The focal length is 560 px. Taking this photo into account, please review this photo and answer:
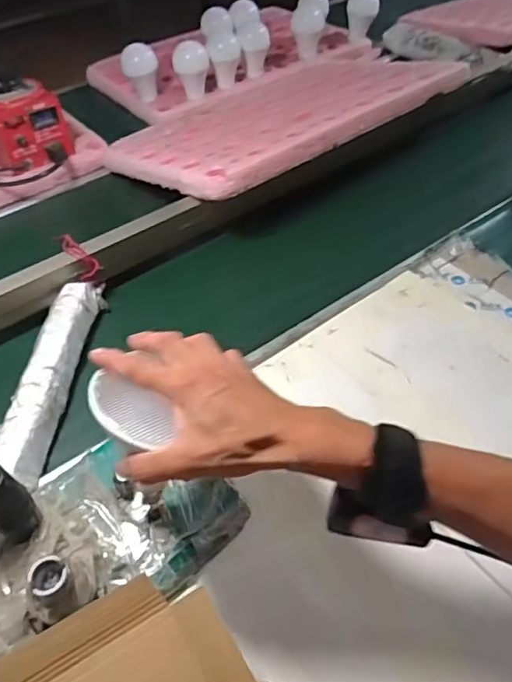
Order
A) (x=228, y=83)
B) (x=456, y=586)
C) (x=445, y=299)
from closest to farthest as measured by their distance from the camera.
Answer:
(x=456, y=586) → (x=445, y=299) → (x=228, y=83)

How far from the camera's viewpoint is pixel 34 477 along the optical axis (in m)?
0.55

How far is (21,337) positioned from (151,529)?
0.39m

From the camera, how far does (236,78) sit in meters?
1.10

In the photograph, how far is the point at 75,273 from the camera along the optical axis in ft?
2.33

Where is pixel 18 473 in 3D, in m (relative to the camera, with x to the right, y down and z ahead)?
(-0.227, 0.127, 0.538)

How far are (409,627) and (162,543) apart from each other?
0.21m

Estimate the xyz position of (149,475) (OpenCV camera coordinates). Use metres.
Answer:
(-0.071, 0.089, 0.372)

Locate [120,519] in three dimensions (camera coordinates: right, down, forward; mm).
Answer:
(-120, 157, 496)

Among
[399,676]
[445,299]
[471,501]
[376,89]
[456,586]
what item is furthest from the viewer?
[376,89]

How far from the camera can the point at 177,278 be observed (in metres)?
0.80

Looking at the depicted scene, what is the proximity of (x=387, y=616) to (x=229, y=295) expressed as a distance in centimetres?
46.9

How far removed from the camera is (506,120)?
1.14m

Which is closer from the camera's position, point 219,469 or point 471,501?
point 471,501

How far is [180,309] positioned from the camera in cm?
78.7

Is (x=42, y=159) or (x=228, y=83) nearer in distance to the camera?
(x=42, y=159)

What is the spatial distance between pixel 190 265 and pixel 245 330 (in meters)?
0.12

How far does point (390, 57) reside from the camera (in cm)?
123.3

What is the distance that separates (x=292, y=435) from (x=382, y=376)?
283mm

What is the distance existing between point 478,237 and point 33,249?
2.588 ft

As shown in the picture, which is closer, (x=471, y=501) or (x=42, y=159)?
(x=471, y=501)

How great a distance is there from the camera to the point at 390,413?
23.70 inches

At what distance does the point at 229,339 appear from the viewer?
0.78 meters
